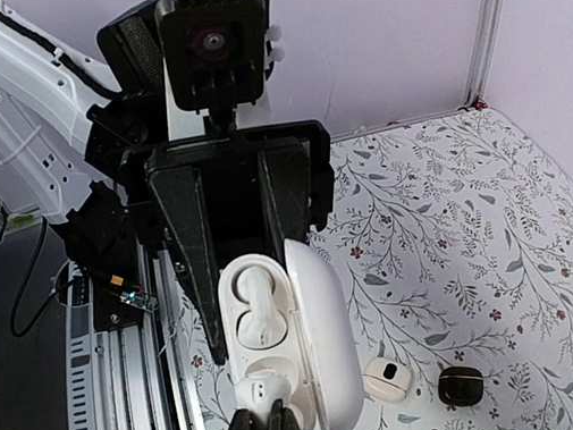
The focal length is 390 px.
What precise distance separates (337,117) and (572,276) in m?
0.507

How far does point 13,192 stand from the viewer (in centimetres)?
59.1

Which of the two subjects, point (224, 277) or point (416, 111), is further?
point (416, 111)

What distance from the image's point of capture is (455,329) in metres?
0.432

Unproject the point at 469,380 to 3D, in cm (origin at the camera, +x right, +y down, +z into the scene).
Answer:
(20.2, 17.8, 36.5)

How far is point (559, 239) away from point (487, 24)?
1.466 ft

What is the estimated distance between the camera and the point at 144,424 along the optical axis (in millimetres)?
374

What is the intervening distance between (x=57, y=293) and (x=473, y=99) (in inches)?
35.38

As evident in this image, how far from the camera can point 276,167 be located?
159 mm

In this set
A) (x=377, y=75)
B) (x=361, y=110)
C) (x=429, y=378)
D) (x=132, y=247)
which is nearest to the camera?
(x=429, y=378)

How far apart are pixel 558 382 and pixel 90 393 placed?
1.897ft

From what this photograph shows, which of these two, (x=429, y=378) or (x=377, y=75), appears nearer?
(x=429, y=378)

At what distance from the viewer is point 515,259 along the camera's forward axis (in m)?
0.490

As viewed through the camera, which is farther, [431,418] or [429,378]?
[429,378]

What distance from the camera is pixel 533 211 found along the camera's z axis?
546mm

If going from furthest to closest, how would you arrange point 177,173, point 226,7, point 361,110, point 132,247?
1. point 361,110
2. point 132,247
3. point 177,173
4. point 226,7

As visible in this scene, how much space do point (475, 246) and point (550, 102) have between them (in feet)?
1.141

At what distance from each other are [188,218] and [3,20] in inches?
11.22

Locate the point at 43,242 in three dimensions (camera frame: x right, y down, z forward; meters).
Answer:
(-0.412, 0.045, 0.567)

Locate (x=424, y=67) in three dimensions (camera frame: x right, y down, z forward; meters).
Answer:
(0.283, -0.298, 0.714)

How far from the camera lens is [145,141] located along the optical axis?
0.259m

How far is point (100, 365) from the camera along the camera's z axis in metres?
0.423

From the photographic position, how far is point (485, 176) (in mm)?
604
